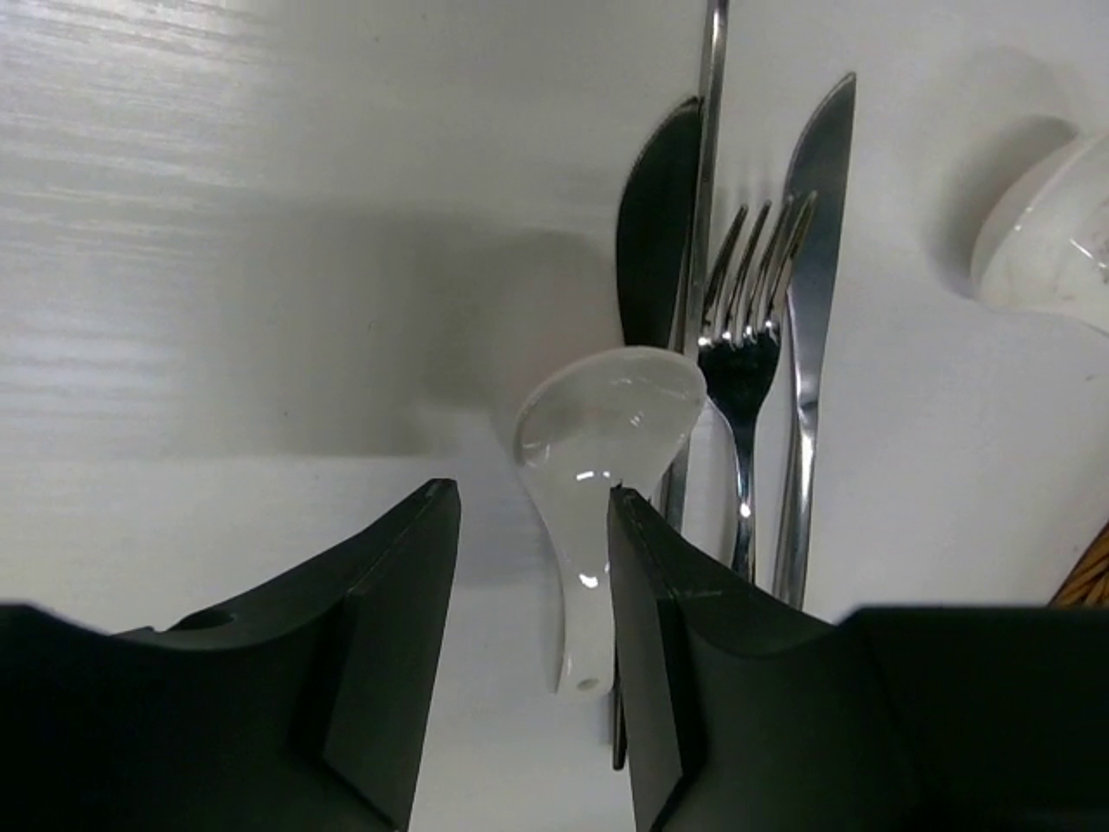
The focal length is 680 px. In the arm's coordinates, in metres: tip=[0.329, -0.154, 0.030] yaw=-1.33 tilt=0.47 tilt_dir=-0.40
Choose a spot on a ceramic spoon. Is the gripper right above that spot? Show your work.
Ceramic spoon: pixel (607, 423)
Going straight down, the gripper lands at: (516, 475)
Offset right in the image ≈ 0.019 m
Offset up in the image ≈ 0.014 m
Image right, in the arm's axes = (cos(yaw), sin(yaw)) = (cos(-1.33), sin(-1.33)) = (0.238, -0.971)
Image up, in the arm's axes = (-sin(yaw), cos(yaw)) = (0.971, 0.238)
Move = offset right × image right + offset up × image up = 0.019 × (0.238, -0.971) + 0.014 × (0.971, 0.238) = (0.018, -0.015) m
Goal = tip + move = (0.329, -0.154) + (0.018, -0.015) = (0.347, -0.169) m
Length of the move = √(0.018² + (-0.015)²) = 0.023 m
Lined up (within 0.02 m)? 0.023 ≥ 0.02, so no
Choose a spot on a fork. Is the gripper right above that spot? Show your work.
Fork: pixel (745, 299)
Going straight down, the gripper lands at: (516, 475)
Offset right in the image ≈ 0.057 m
Offset up in the image ≈ 0.035 m
Image right, in the arm's axes = (cos(yaw), sin(yaw)) = (cos(-1.33), sin(-1.33)) = (0.238, -0.971)
Image up, in the arm's axes = (-sin(yaw), cos(yaw)) = (0.971, 0.238)
Move = offset right × image right + offset up × image up = 0.057 × (0.238, -0.971) + 0.035 × (0.971, 0.238) = (0.048, -0.047) m
Goal = tip + move = (0.329, -0.154) + (0.048, -0.047) = (0.377, -0.201) m
Length of the move = √(0.048² + (-0.047)²) = 0.067 m
Lined up (within 0.02 m)? 0.067 ≥ 0.02, so no
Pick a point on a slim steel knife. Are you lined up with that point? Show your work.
Slim steel knife: pixel (822, 156)
Going straight down, the gripper lands at: (516, 475)
Offset right in the image ≈ 0.070 m
Offset up in the image ≈ 0.067 m
Image right, in the arm's axes = (cos(yaw), sin(yaw)) = (cos(-1.33), sin(-1.33)) = (0.238, -0.971)
Image up, in the arm's axes = (-sin(yaw), cos(yaw)) = (0.971, 0.238)
Move = offset right × image right + offset up × image up = 0.070 × (0.238, -0.971) + 0.067 × (0.971, 0.238) = (0.082, -0.052) m
Goal = tip + move = (0.329, -0.154) + (0.082, -0.052) = (0.411, -0.206) m
Length of the move = √(0.082² + (-0.052)²) = 0.097 m
Lined up (within 0.02 m)? 0.097 ≥ 0.02, so no
